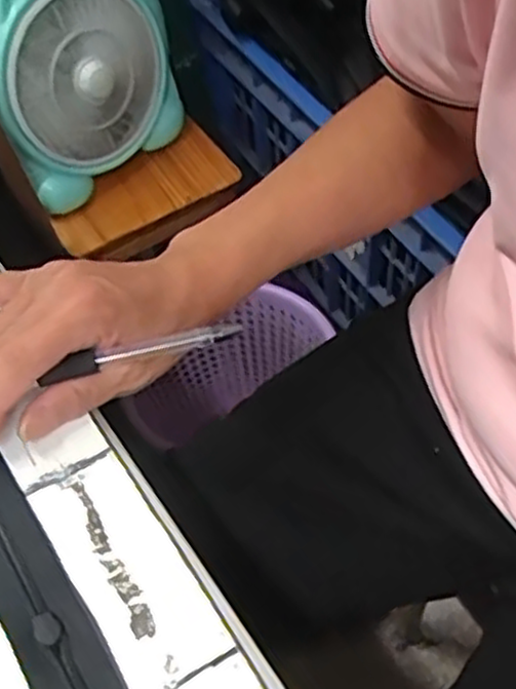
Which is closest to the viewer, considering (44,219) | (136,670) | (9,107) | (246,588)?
(136,670)

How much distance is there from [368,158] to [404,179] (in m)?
0.028

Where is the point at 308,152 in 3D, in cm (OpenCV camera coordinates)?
(3.0, -11.1, 45.9)

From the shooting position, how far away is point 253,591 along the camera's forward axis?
1.543ft

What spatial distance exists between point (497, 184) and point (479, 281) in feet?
0.279

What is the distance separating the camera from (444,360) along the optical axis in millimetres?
437

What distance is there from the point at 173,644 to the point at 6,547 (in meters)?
0.090

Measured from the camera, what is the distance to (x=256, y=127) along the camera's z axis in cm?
109.5

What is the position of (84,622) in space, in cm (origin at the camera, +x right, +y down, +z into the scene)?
(-7.3, 11.7, 32.0)

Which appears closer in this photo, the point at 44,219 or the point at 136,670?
the point at 136,670

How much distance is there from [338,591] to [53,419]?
218 millimetres

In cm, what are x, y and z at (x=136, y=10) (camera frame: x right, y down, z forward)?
(-12.8, -35.6, 86.4)

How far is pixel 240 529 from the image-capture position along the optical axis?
484mm

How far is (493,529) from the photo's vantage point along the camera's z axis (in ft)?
1.533

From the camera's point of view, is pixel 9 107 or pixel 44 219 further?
pixel 44 219

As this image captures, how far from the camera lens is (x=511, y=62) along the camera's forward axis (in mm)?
278

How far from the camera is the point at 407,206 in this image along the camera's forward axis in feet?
1.544

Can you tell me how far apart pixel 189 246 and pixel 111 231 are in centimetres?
48.4

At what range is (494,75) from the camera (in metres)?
0.286

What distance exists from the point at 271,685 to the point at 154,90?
756mm

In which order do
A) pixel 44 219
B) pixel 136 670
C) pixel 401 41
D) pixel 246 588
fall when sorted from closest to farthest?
pixel 136 670 < pixel 401 41 < pixel 246 588 < pixel 44 219

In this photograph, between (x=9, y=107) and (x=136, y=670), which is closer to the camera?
(x=136, y=670)

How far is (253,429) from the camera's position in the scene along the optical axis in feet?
1.685
